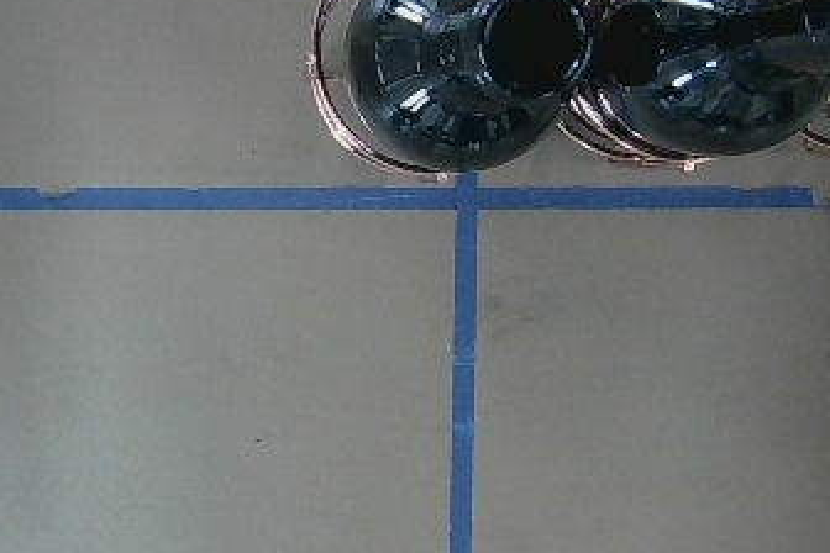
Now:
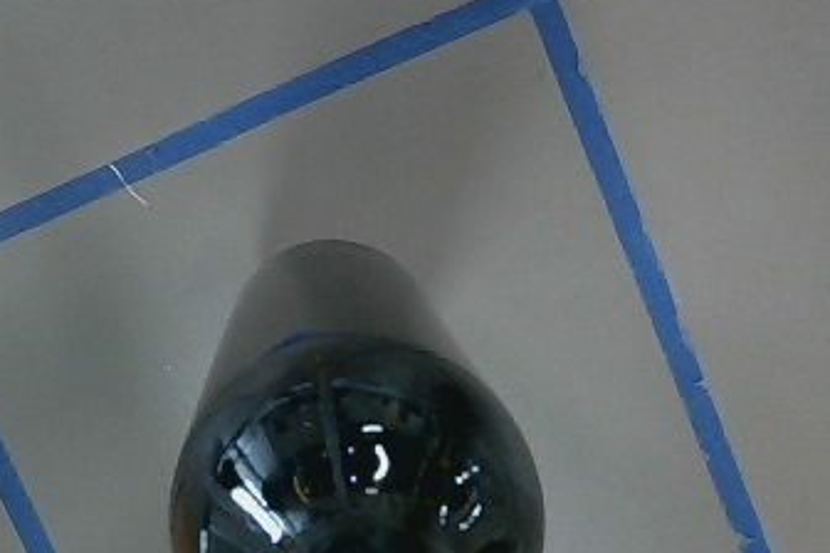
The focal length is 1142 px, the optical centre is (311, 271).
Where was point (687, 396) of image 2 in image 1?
out of view
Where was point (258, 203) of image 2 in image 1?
out of view
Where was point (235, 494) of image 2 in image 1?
out of view
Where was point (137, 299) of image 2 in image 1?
out of view
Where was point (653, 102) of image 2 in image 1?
out of view
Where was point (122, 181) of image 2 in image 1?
out of view
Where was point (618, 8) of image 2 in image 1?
out of view
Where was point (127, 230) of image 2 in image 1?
out of view
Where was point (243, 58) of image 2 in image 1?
out of view
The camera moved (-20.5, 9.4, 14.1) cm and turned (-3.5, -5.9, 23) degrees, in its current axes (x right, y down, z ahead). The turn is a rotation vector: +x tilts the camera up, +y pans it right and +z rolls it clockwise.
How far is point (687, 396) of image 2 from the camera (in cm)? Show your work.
In image 1: out of view, so can't triangulate
Depth ≈ 40.4 cm
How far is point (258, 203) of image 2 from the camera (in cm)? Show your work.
In image 1: out of view, so can't triangulate
Depth ≈ 40.1 cm
